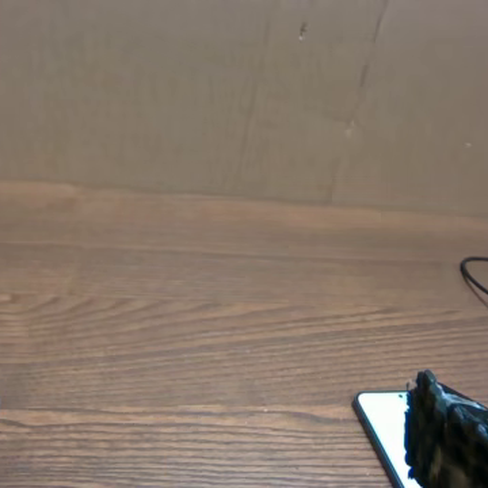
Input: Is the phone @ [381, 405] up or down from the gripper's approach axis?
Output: Down
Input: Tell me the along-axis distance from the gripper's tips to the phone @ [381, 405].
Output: 17 centimetres
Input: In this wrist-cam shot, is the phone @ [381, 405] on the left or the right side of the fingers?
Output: Right
